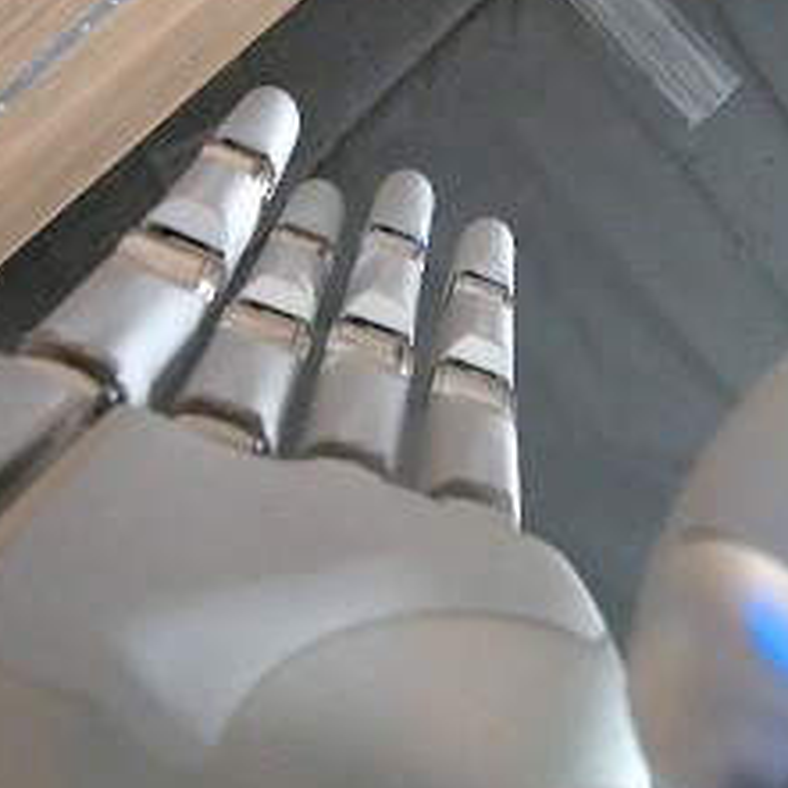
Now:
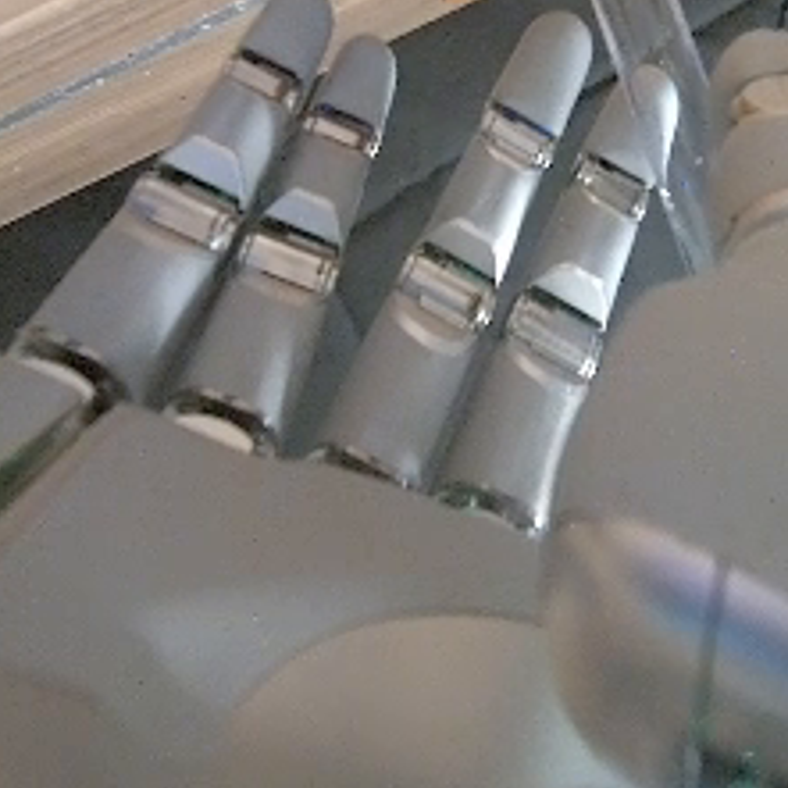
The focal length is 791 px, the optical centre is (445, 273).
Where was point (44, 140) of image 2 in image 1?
out of view
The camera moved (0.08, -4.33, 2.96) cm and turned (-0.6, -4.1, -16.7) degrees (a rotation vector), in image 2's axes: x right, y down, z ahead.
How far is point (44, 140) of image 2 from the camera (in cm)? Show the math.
In image 1: out of view, so can't triangulate
Depth by eye ≈ 35.1 cm
